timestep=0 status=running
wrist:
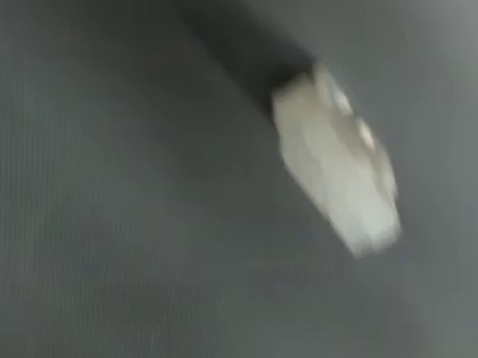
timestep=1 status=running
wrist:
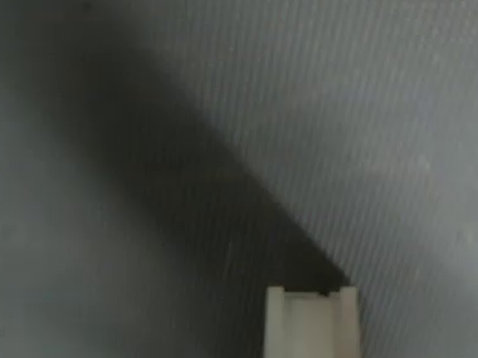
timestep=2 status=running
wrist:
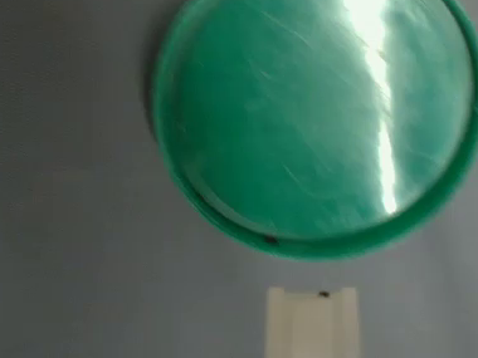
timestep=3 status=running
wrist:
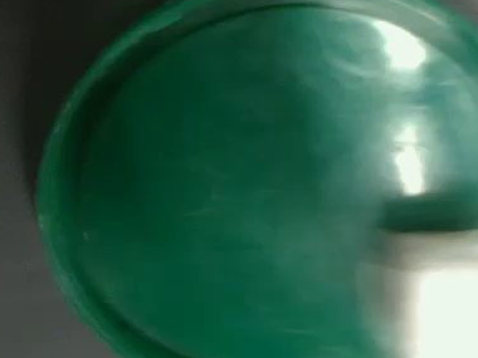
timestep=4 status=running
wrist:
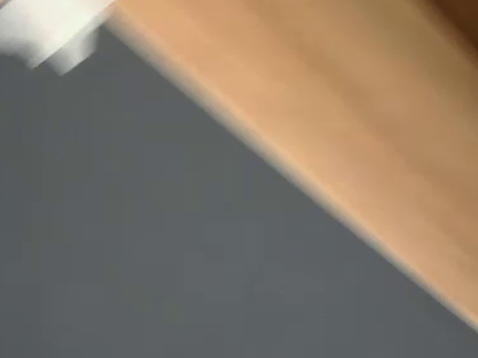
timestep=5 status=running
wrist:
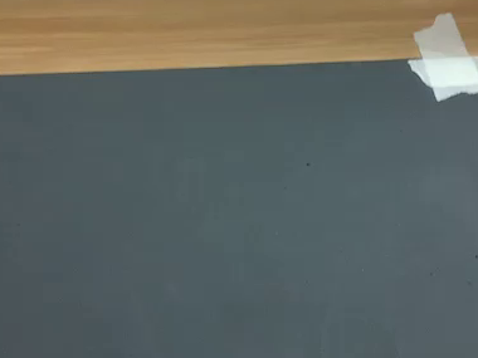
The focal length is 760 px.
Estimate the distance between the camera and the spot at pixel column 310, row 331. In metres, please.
about 0.316 m
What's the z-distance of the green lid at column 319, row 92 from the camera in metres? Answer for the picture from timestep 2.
about 0.198 m
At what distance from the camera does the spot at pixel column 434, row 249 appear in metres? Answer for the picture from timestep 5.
about 0.346 m
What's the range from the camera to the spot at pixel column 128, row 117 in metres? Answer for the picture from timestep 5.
about 0.434 m
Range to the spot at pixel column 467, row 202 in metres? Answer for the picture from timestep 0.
about 0.160 m
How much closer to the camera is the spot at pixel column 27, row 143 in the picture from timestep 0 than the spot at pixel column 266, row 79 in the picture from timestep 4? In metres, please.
0.233 m
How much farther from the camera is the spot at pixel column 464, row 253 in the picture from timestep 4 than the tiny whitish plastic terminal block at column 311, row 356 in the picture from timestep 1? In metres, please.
0.305 m
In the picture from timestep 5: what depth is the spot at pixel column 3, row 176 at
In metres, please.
about 0.401 m
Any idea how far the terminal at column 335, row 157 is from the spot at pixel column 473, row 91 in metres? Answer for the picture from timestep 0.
about 0.037 m
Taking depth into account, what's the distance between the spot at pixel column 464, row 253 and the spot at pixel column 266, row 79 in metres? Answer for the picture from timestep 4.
about 0.140 m
